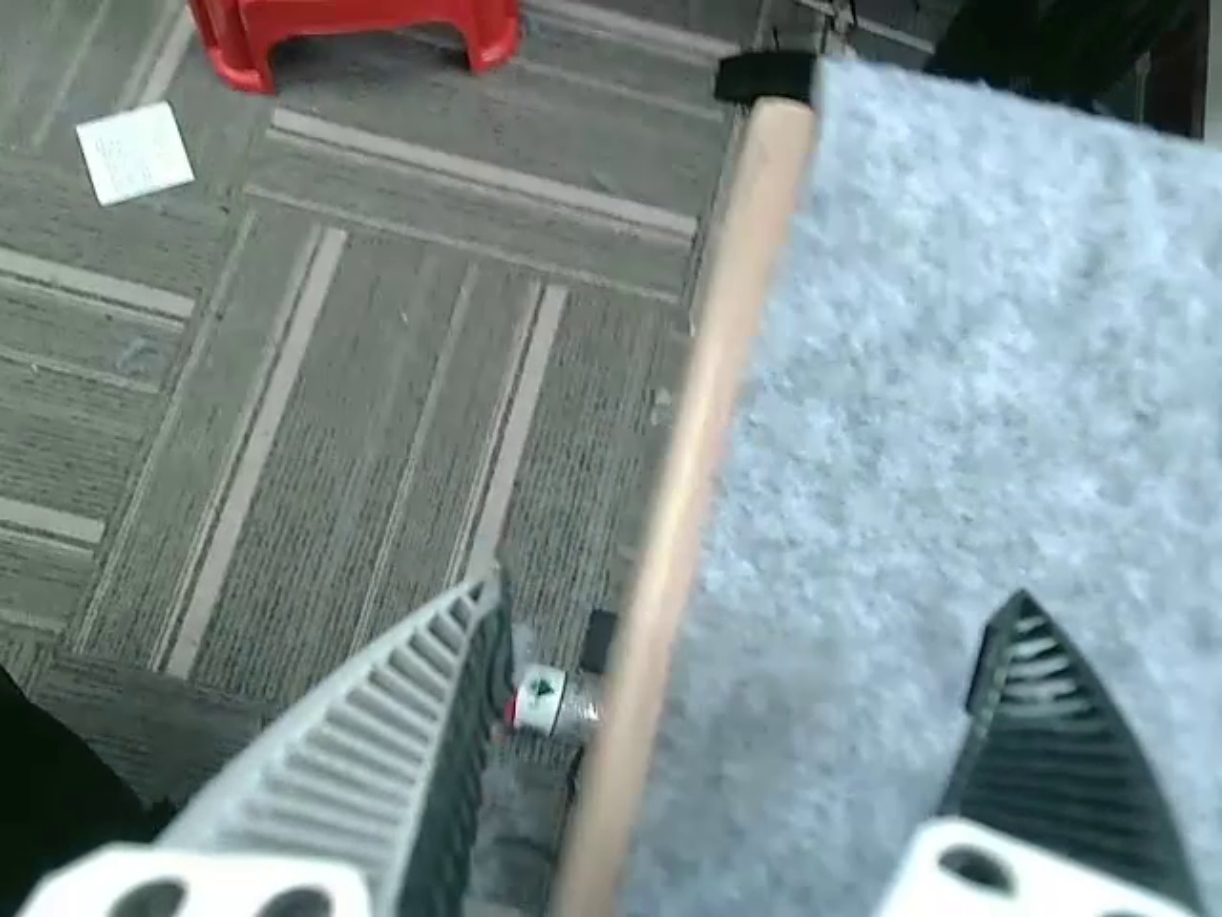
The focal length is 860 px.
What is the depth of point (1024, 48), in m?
0.908
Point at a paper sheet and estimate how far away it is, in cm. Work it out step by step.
Position in the image: (134, 153)
Opposite edges: (87, 167), (182, 139)
Size in pixels = sqrt((182 - 87)**2 + (167 - 139)**2) = 99 px
Real size ~ 10.5 cm
Depth = focal length * real size / size in pixels = 860 * 10.5 / 99 = 91.2 cm
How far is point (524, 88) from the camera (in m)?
0.994
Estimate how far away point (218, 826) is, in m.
0.077
